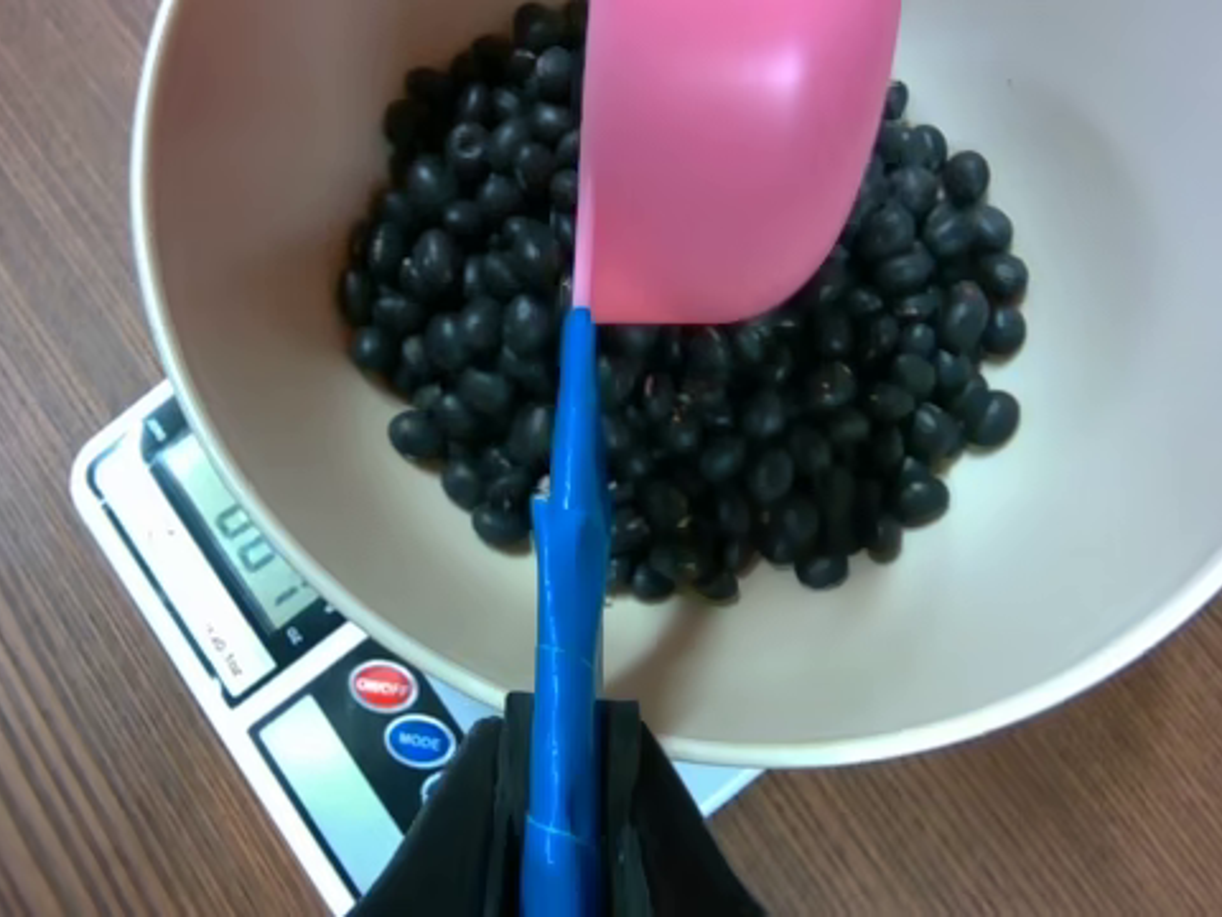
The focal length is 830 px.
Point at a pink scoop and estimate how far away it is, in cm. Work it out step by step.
Location: (737, 85)
Endpoints: (581, 161), (866, 161)
Size in the image = 866 - 581 = 285 px
Actual size: about 3.3 cm
Distance from the camera = focal length * actual size / size in the image = 830 * 3.3 / 285 = 9.6 cm
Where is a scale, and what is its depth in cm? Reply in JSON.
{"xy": [339, 727], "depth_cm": 18.0}
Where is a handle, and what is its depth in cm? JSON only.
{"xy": [561, 874], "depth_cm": 6.4}
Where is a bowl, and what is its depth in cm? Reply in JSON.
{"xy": [1162, 115], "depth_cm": 13.5}
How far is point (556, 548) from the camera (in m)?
0.08
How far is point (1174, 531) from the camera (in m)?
0.11
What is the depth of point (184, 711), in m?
0.20
